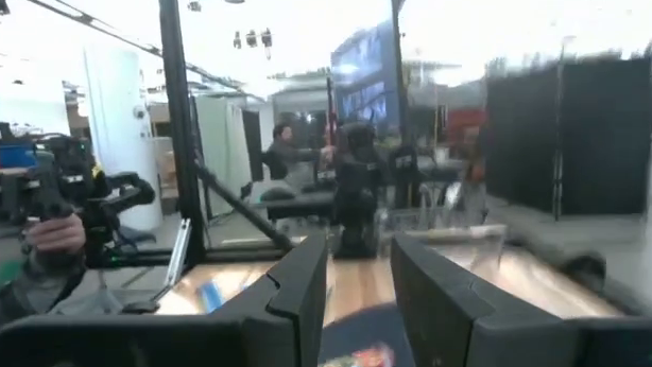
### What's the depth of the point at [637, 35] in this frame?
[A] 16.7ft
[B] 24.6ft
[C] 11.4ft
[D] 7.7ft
C

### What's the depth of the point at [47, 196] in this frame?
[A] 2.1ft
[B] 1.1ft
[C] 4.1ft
A

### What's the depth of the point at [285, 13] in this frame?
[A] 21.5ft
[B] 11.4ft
B

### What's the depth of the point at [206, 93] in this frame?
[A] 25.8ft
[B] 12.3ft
B

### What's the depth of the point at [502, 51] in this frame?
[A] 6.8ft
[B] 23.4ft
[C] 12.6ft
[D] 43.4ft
C

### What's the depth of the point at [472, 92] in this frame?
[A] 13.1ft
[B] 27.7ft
A

